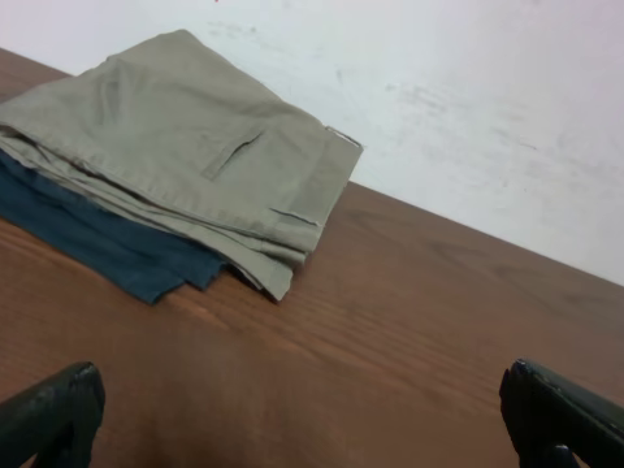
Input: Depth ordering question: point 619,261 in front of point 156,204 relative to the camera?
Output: Nope
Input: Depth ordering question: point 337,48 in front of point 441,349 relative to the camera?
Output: Nope
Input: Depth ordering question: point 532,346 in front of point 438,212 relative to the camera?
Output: Yep
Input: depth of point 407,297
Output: Roughly 420 millimeters
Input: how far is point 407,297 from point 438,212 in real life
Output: Roughly 229 millimeters
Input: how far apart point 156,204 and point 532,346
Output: Roughly 383 millimeters
